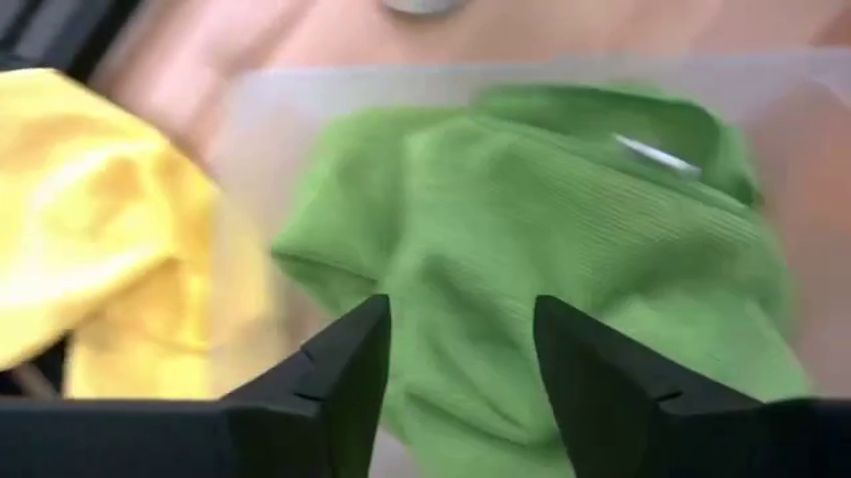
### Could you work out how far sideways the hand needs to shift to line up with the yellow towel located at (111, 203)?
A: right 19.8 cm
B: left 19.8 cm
B: left 19.8 cm

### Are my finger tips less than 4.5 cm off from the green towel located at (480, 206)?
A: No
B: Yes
A: No

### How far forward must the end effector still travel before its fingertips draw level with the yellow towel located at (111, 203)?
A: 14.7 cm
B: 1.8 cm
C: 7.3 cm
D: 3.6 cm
A: 14.7 cm

